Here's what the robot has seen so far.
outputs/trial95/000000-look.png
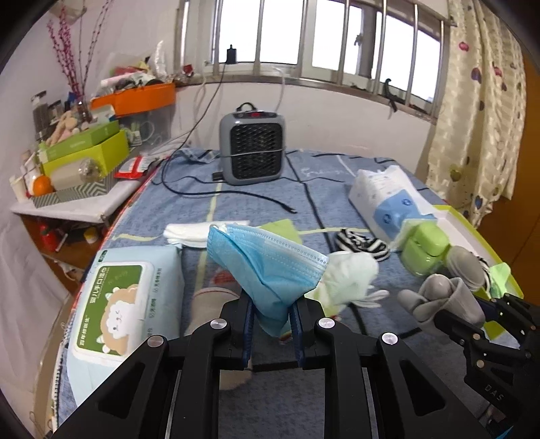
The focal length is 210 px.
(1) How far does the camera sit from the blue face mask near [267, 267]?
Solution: In this image, the depth of the blue face mask near [267, 267] is roughly 10.6 cm.
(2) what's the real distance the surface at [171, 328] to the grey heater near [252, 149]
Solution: As the crow flies, the surface at [171, 328] to the grey heater near [252, 149] is 29.6 cm.
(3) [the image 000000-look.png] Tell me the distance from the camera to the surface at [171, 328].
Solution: The surface at [171, 328] sits 12.4 cm from the camera.
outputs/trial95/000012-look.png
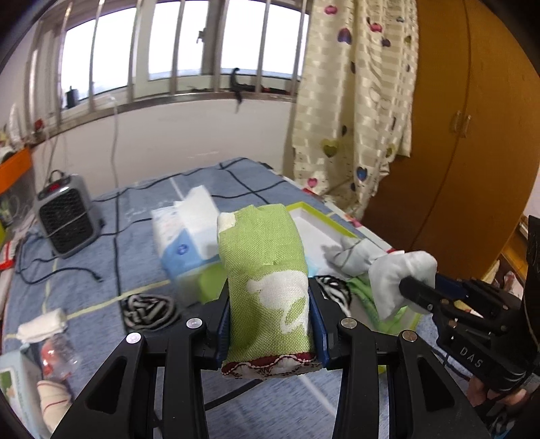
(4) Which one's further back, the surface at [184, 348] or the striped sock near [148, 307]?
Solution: Seen from the camera, of the surface at [184, 348] and the striped sock near [148, 307] the further one is the striped sock near [148, 307].
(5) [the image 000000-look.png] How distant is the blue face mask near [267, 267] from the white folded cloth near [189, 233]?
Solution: The white folded cloth near [189, 233] and the blue face mask near [267, 267] sit about 14.2 cm from each other.
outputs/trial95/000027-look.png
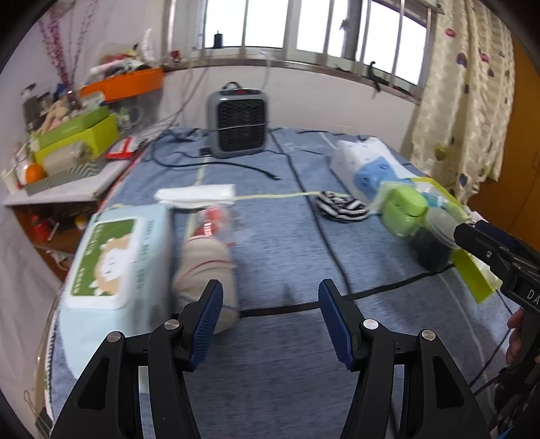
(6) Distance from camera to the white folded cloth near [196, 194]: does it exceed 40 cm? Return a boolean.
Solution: false
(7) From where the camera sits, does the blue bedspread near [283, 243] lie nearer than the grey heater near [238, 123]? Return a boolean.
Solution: true
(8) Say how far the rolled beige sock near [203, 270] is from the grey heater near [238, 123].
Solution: distance from the rolled beige sock near [203, 270] to the grey heater near [238, 123] is roughly 29.3 cm
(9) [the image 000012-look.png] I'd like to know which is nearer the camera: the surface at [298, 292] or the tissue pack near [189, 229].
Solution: Comparing how far the surface at [298, 292] and the tissue pack near [189, 229] are from the camera, the nearer is the surface at [298, 292].
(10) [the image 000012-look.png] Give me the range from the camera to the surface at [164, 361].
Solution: The distance between the camera and the surface at [164, 361] comes out to 6.2 cm.
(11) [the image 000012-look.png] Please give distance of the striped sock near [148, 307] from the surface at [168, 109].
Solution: The estimated distance from the surface at [168, 109] to the striped sock near [148, 307] is 57.0 cm.
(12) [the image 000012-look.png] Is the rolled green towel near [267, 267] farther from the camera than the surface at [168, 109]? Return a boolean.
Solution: false
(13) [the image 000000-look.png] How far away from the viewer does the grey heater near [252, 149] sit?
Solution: The z-distance from the camera to the grey heater near [252, 149] is 33.3 cm.
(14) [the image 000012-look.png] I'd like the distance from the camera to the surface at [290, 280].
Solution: The z-distance from the camera to the surface at [290, 280] is 9.9 cm.
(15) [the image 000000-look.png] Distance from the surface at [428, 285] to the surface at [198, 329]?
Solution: The Euclidean distance from the surface at [198, 329] to the surface at [428, 285] measures 17.6 cm.
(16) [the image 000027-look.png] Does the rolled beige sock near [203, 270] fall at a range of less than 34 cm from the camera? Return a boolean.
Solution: true
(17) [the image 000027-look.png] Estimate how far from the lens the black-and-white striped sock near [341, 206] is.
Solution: The black-and-white striped sock near [341, 206] lies at roughly 24.9 cm from the camera.
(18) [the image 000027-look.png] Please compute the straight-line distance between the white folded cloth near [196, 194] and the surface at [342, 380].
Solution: The surface at [342, 380] lies at a distance from the white folded cloth near [196, 194] of about 24.1 cm.
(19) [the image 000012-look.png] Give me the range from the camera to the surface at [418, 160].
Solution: Looking through the camera, the surface at [418, 160] is about 72.1 cm away.
